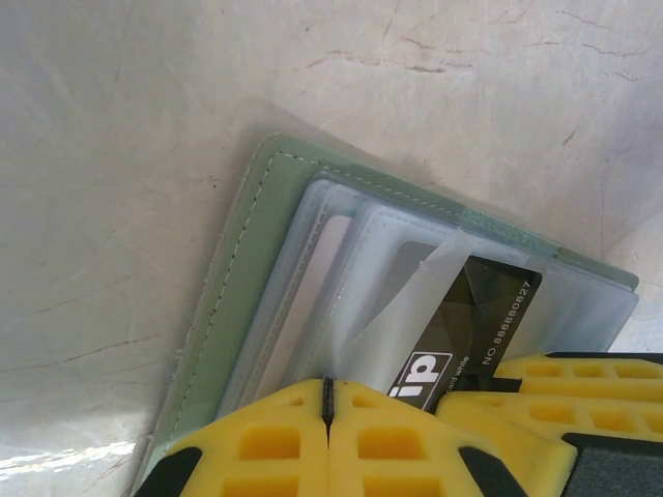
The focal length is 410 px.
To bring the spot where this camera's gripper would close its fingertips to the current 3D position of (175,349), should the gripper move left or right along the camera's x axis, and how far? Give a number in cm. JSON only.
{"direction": "left", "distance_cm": 3.2}

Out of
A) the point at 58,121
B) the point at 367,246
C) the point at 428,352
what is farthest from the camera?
the point at 428,352

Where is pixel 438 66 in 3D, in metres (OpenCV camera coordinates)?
(0.024, -0.039, 0.086)

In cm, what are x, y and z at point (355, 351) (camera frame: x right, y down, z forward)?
(0.7, 2.3, 9.2)

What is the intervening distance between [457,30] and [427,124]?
2.0cm

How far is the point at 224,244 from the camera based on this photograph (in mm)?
79

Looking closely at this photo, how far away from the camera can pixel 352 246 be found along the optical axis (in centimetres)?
8.1

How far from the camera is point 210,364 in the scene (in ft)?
0.286

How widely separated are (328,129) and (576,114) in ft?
0.254

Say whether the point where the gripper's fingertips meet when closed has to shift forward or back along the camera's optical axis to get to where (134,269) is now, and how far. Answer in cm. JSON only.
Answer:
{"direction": "back", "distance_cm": 1.8}

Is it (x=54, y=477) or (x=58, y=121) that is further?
(x=54, y=477)

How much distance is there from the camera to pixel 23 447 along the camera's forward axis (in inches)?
3.11

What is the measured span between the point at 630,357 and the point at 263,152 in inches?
4.98

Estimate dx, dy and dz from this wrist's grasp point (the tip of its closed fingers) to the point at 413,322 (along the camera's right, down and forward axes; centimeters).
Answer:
(2.0, -1.8, 0.3)

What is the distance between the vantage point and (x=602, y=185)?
132 millimetres

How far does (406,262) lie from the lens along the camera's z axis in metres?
0.088

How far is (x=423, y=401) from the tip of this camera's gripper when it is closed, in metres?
0.033

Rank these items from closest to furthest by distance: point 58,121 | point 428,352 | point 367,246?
1. point 58,121
2. point 367,246
3. point 428,352

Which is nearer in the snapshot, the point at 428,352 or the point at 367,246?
the point at 367,246

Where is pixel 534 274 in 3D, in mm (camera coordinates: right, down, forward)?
(57, 7, 110)

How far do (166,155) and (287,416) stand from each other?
0.050 metres

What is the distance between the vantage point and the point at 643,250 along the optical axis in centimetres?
16.4

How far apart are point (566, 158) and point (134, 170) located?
0.115 m

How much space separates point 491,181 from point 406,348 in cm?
4.9

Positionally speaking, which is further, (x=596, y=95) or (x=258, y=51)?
(x=596, y=95)

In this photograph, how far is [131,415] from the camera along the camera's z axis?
8.7 cm

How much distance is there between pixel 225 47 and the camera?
2.63 inches
